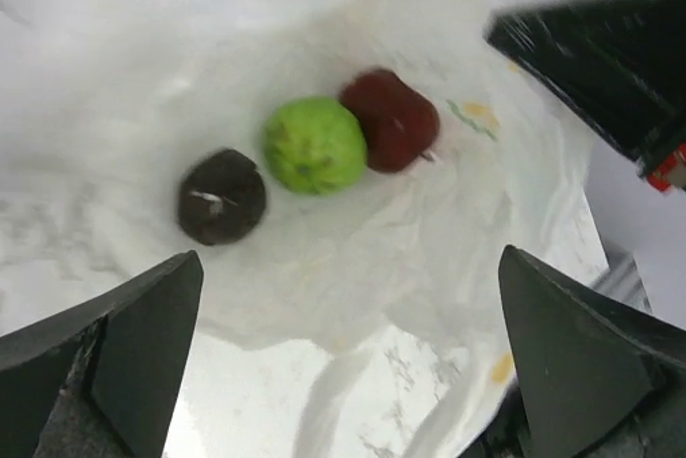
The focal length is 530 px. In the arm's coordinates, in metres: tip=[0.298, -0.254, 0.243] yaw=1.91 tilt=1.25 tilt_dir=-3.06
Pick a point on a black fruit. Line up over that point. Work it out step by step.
Black fruit: at (222, 196)
Spot straight below the gripper: (124, 310)
Offset right in the image ≈ 0.038 m
Offset up in the image ≈ 0.068 m
Image right, in the arm's axes = (cos(yaw), sin(yaw)) = (cos(1.91), sin(1.91)) = (-0.333, 0.943)
Image up, in the arm's axes = (-sin(yaw), cos(yaw)) = (-0.943, -0.333)
Move = offset right × image right + offset up × image up = 0.038 × (-0.333, 0.943) + 0.068 × (-0.943, -0.333) = (-0.077, 0.013) m
Target = tip + move = (0.298, -0.254) + (-0.077, 0.013) = (0.221, -0.241) m
Distance to move = √((-0.077)² + 0.013²) = 0.078 m
Lined up already (within 0.02 m)? 0.078 ≥ 0.02, so no
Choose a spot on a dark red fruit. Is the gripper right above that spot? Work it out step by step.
Dark red fruit: at (389, 119)
Spot straight below the gripper: (124, 310)
Offset right in the image ≈ 0.158 m
Offset up in the image ≈ 0.145 m
Image right, in the arm's axes = (cos(yaw), sin(yaw)) = (cos(1.91), sin(1.91)) = (-0.333, 0.943)
Image up, in the arm's axes = (-sin(yaw), cos(yaw)) = (-0.943, -0.333)
Move = offset right × image right + offset up × image up = 0.158 × (-0.333, 0.943) + 0.145 × (-0.943, -0.333) = (-0.189, 0.101) m
Target = tip + move = (0.298, -0.254) + (-0.189, 0.101) = (0.109, -0.153) m
Distance to move = √((-0.189)² + 0.101²) = 0.214 m
Lined up (within 0.02 m)? 0.214 ≥ 0.02, so no
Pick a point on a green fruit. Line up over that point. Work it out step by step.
Green fruit: at (315, 145)
Spot straight below the gripper: (124, 310)
Offset right in the image ≈ 0.097 m
Offset up in the image ≈ 0.112 m
Image right, in the arm's axes = (cos(yaw), sin(yaw)) = (cos(1.91), sin(1.91)) = (-0.333, 0.943)
Image up, in the arm's axes = (-sin(yaw), cos(yaw)) = (-0.943, -0.333)
Move = offset right × image right + offset up × image up = 0.097 × (-0.333, 0.943) + 0.112 × (-0.943, -0.333) = (-0.138, 0.054) m
Target = tip + move = (0.298, -0.254) + (-0.138, 0.054) = (0.160, -0.200) m
Distance to move = √((-0.138)² + 0.054²) = 0.148 m
Lined up already (within 0.02 m)? 0.148 ≥ 0.02, so no
